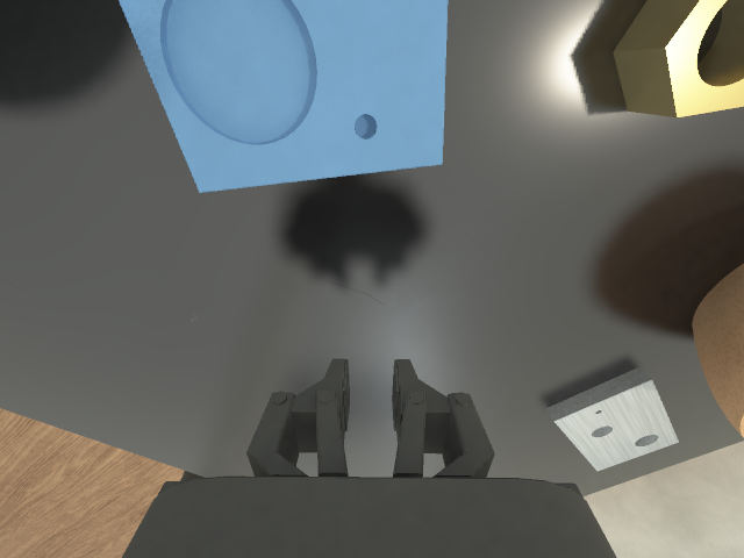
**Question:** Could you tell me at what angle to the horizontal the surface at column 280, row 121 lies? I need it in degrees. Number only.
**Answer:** 0

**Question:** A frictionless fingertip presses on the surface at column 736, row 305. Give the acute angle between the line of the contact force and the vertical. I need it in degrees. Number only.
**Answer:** 61

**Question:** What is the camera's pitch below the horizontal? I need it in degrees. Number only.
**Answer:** 56

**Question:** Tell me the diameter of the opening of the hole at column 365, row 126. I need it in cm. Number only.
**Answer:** 0.7

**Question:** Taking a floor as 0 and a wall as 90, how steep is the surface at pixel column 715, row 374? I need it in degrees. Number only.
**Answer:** 68

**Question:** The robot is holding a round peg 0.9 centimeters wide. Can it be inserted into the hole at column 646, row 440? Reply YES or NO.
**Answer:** YES

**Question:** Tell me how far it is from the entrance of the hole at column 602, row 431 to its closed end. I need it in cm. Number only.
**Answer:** 0.5

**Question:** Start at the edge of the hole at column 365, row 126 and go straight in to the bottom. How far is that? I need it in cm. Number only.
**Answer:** 0.4

